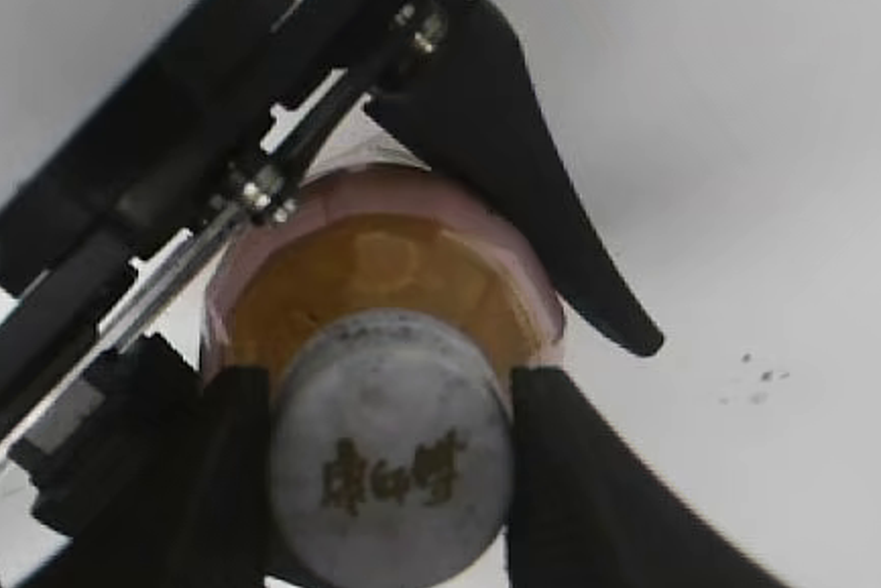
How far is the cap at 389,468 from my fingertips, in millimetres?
11 millimetres.
